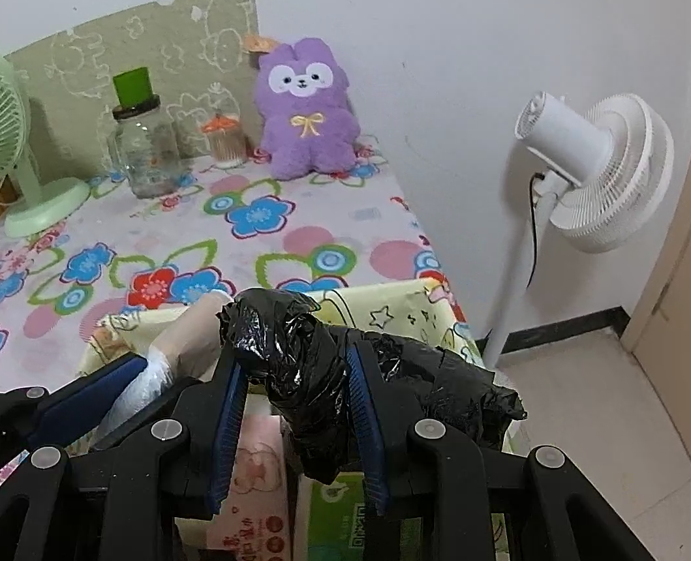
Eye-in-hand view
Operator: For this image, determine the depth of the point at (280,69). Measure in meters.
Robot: 0.509 m.
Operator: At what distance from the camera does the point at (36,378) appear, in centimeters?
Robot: 28.0 cm.
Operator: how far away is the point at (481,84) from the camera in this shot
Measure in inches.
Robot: 24.7 in.
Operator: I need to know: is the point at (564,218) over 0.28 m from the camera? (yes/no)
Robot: Yes.
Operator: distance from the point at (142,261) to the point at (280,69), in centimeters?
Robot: 32.9 cm.
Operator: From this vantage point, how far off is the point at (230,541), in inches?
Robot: 5.9 in.
